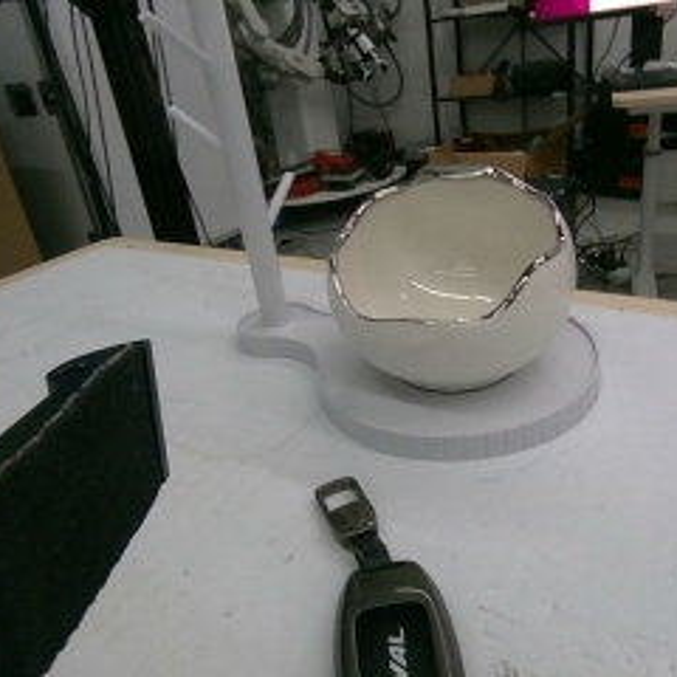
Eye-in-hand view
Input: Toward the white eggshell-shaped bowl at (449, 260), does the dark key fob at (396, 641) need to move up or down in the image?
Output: up
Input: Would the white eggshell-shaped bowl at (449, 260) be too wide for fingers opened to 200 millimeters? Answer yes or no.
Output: no
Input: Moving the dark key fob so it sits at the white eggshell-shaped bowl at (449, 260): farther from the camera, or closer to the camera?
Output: farther
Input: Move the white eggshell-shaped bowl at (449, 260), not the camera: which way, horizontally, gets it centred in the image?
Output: left
